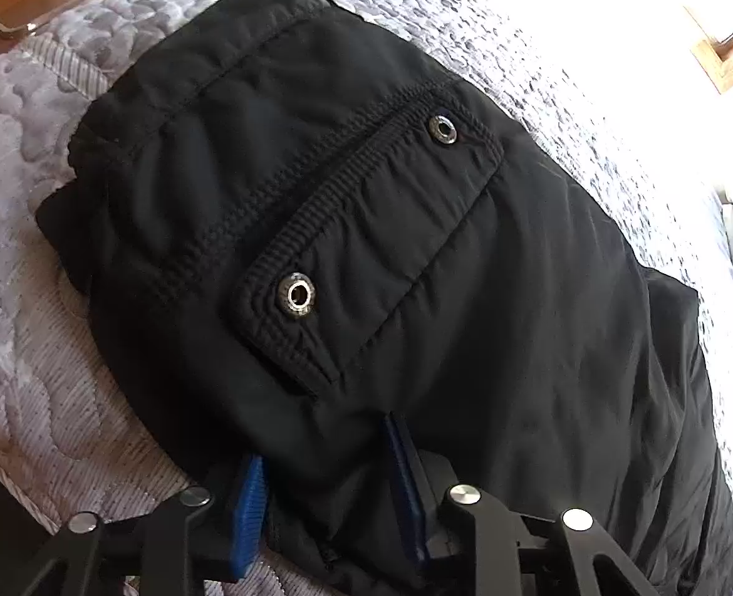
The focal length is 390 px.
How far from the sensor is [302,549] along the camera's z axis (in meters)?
0.100

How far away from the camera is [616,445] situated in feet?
0.510

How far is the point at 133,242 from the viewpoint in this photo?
91 millimetres

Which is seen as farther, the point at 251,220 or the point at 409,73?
the point at 409,73

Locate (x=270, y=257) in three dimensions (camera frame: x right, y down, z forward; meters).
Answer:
(-0.025, -0.011, 0.099)

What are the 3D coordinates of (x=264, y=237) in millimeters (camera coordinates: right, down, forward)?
(-27, -17, 100)

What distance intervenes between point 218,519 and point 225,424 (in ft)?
0.116

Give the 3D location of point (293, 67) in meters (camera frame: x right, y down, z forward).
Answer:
(-0.023, -0.081, 0.115)

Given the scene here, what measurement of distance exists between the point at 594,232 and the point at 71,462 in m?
0.243

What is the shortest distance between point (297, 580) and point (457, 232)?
0.132m

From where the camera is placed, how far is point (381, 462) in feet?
0.350

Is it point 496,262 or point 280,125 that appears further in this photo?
point 496,262

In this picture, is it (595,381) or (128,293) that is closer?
(128,293)

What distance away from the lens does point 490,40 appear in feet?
1.171

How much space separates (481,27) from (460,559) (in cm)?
50.5

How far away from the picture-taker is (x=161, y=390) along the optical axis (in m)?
0.104

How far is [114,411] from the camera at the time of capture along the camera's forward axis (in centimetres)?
10.1

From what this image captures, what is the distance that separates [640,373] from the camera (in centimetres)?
17.1

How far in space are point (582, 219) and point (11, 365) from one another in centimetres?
24.6

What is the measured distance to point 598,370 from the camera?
15.4 centimetres

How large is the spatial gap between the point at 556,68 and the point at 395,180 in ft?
1.815
